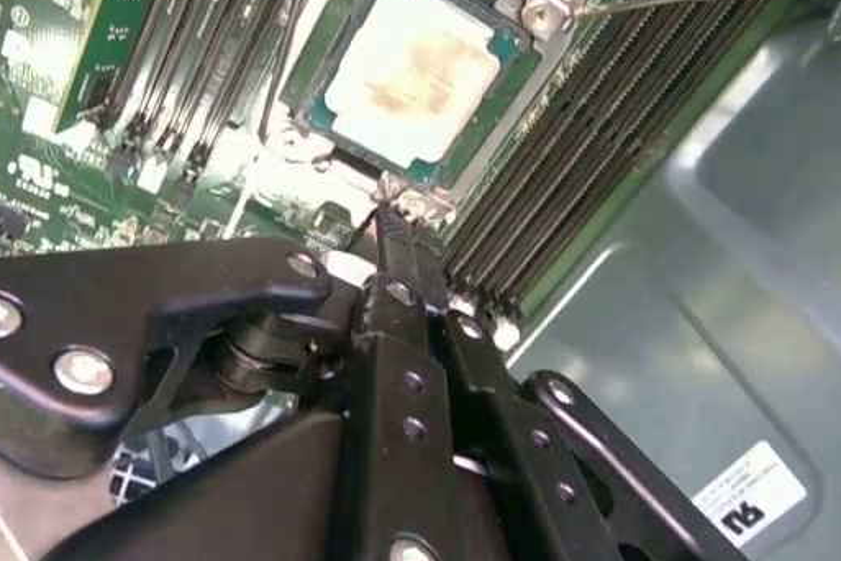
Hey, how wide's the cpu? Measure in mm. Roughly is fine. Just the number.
44

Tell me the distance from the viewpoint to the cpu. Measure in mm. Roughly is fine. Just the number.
195

